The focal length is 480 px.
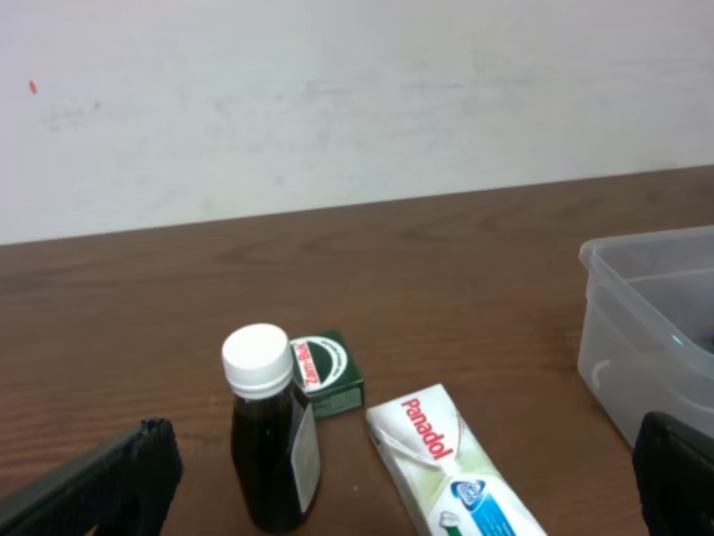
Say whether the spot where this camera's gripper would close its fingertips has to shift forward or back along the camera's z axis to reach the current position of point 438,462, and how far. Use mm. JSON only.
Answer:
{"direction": "forward", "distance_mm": 154}

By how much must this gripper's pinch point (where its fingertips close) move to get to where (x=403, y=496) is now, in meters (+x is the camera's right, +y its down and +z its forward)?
(0.019, 0.089, 0.163)

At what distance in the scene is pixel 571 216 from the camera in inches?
22.18

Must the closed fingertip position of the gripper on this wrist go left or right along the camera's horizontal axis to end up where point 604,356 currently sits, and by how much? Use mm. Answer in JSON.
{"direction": "right", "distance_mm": 146}

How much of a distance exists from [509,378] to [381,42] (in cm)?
39.5

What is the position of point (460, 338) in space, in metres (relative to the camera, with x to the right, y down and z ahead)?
(0.083, 0.056, 0.381)

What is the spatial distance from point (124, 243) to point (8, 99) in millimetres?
178

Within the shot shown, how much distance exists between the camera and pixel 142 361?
1.268ft

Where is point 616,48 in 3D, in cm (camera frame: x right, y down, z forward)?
(32.5, -27.5, 57.8)

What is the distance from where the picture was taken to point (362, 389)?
31.9cm

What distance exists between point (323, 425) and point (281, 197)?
0.356 m

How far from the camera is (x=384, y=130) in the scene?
0.586 metres

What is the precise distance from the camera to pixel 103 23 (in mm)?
496

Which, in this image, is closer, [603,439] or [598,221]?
[603,439]

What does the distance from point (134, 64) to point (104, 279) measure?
22.3 centimetres

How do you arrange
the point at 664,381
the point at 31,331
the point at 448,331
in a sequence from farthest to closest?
the point at 31,331, the point at 448,331, the point at 664,381

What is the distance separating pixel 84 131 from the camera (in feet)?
1.777

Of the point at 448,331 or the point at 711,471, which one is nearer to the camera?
the point at 711,471

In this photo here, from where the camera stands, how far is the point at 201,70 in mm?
528

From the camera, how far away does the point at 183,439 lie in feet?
1.033

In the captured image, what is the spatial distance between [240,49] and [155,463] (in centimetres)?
51.6

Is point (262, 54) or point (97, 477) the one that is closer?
point (97, 477)

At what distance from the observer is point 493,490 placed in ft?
0.755

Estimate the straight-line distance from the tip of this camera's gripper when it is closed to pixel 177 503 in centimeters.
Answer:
23.1

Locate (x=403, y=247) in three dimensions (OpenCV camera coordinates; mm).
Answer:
(52, -22, 521)

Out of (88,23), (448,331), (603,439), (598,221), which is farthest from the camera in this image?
(598,221)

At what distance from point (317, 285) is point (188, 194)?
230mm
